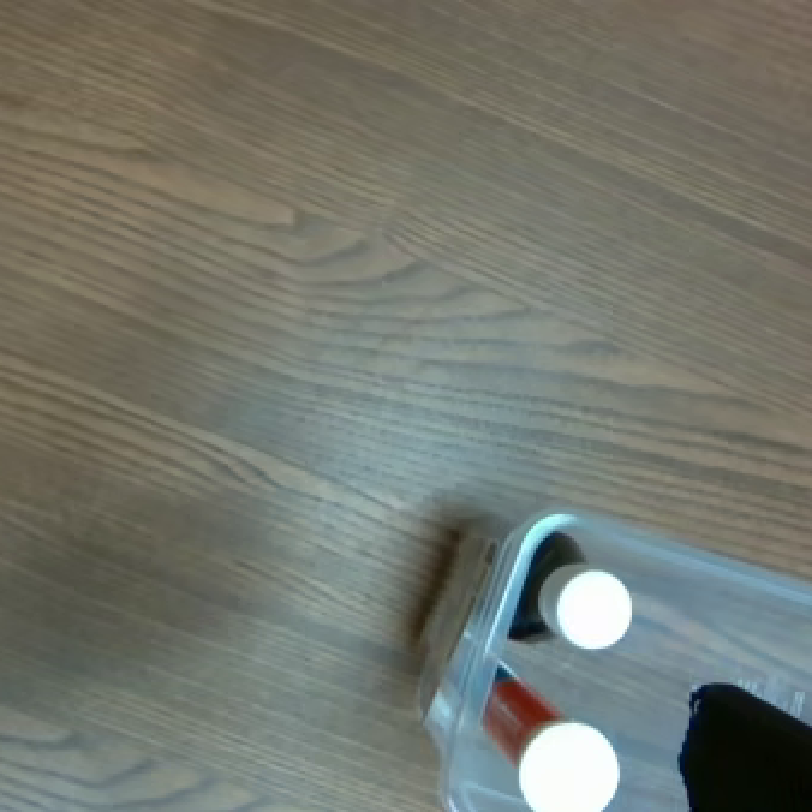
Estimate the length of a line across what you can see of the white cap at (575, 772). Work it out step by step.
Actual size ≈ 3.4 cm
Edges: (520, 772), (618, 772)
Apparent size = 618 − 520 = 98 px
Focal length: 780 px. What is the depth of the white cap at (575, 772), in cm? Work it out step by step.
Depth = focal length × actual size ÷ apparent size = 780 × 3.4 ÷ 98 = 27.1 cm
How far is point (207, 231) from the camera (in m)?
0.40
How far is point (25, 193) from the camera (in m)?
0.39
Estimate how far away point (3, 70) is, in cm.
38.7
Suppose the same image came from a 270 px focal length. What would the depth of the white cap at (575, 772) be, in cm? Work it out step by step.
Depth = focal length × actual size ÷ apparent size = 270 × 3.4 ÷ 98 = 9.4 cm
